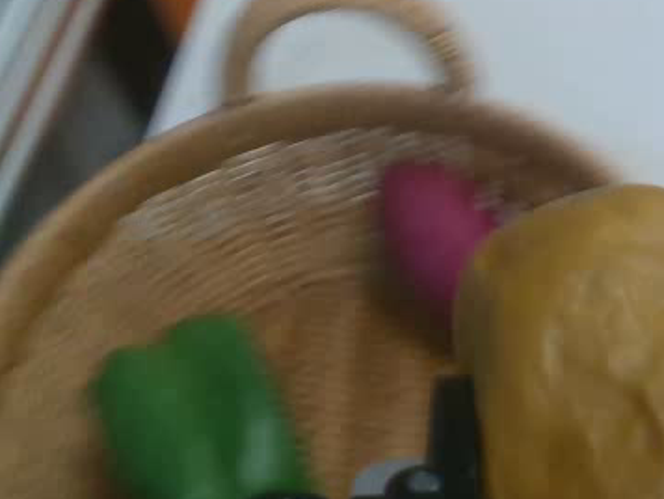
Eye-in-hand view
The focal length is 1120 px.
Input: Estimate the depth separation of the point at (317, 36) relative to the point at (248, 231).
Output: 3.3 inches.
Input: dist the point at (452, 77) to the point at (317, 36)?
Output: 4.7 inches.
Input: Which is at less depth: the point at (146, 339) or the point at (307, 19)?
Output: The point at (146, 339).
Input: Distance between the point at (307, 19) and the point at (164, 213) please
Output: 6.2 inches.
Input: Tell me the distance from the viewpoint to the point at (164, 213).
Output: 19.1 inches.
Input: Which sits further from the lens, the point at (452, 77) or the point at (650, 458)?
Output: The point at (452, 77).
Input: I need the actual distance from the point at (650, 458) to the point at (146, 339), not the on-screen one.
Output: 13.7 inches.
